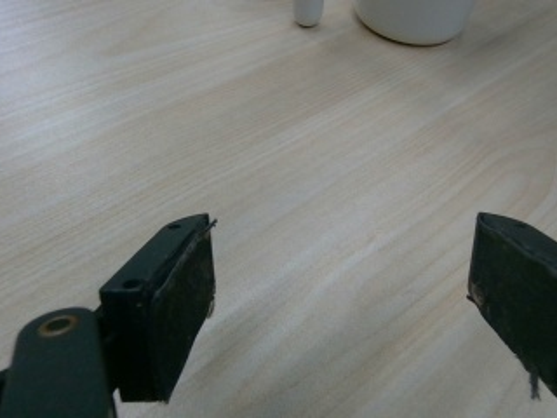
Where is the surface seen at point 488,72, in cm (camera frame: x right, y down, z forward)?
(11.9, -7.8, 20.4)

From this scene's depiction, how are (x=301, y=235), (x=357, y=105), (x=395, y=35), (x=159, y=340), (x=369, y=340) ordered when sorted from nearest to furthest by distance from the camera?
(x=159, y=340)
(x=369, y=340)
(x=301, y=235)
(x=357, y=105)
(x=395, y=35)

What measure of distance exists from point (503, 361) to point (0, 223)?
0.18 m

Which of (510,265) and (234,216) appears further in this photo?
(234,216)

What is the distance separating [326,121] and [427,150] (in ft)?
0.16

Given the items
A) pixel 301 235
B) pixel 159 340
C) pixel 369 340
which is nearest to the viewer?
pixel 159 340

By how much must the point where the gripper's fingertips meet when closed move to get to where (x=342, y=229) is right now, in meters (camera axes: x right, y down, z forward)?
(0.004, 0.000, 0.031)

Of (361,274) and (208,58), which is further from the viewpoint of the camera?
(208,58)

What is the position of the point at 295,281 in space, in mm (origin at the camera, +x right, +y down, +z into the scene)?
(6, 25, 130)

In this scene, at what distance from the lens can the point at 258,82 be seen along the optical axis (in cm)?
19.0

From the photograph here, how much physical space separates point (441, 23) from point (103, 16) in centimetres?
19.0

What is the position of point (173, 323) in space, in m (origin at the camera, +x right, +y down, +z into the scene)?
(-0.020, 0.022, 0.074)

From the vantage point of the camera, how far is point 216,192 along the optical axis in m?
0.15

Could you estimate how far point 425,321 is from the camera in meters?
0.12

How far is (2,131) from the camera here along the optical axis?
6.55 inches

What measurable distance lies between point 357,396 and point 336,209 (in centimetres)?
6.7

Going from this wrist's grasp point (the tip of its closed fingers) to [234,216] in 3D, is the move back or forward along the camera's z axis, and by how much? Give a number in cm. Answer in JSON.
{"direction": "forward", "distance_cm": 3.3}

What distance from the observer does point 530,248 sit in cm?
7.3

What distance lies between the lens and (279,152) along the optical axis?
16.4 cm

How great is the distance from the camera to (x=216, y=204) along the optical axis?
148mm

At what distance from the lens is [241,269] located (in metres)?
0.13

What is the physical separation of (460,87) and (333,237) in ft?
0.40

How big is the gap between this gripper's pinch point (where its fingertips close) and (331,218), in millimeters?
33

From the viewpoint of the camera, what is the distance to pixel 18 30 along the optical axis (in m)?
0.21

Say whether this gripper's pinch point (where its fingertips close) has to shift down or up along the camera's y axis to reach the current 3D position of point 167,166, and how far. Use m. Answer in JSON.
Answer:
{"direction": "up", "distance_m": 0.025}

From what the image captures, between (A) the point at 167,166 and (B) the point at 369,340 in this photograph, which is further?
(A) the point at 167,166

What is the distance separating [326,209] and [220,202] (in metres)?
0.04
